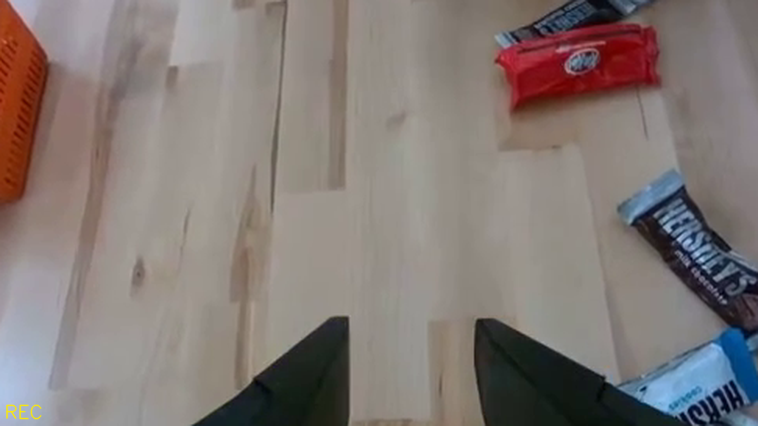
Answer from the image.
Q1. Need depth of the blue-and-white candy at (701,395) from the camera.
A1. It's about 206 millimeters away.

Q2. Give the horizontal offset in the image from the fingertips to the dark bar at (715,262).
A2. Roughly 147 millimeters to the right.

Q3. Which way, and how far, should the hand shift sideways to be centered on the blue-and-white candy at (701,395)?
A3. 127 millimeters to the right, roughly.

